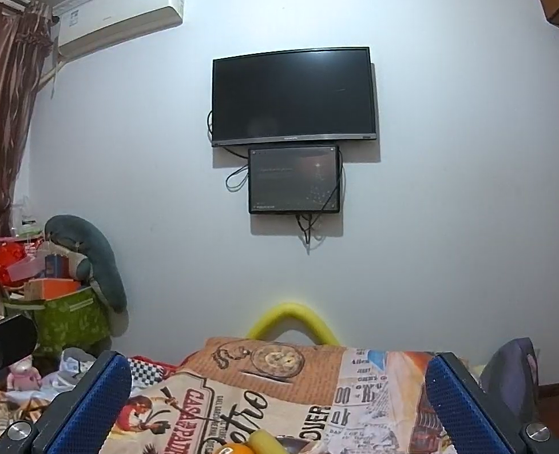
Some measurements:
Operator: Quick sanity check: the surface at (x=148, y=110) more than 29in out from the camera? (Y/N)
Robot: Y
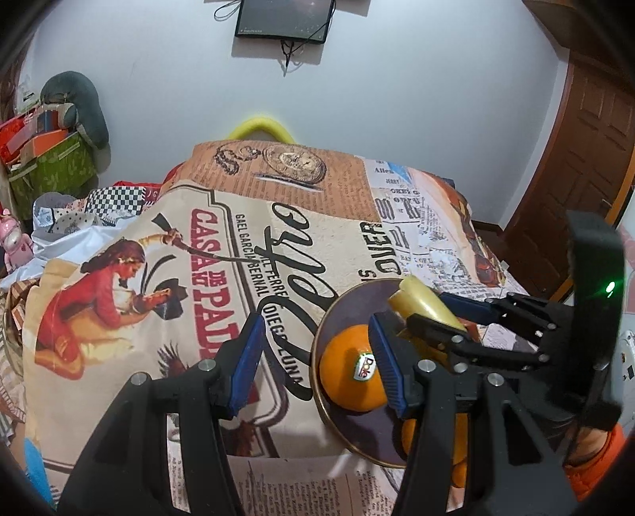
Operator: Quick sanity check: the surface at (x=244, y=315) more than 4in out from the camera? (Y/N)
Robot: Y
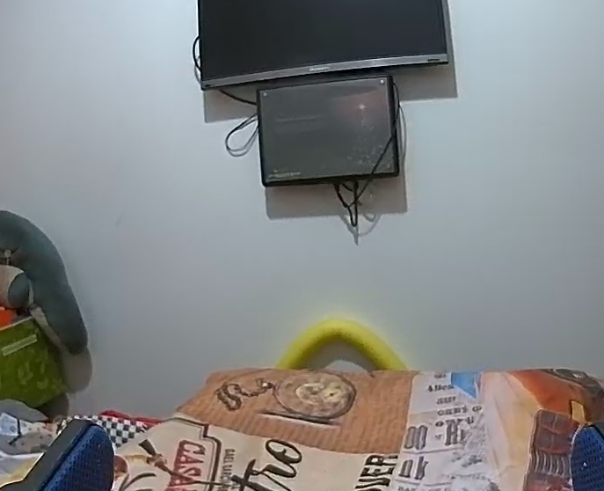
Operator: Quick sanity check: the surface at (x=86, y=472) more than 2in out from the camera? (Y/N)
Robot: Y
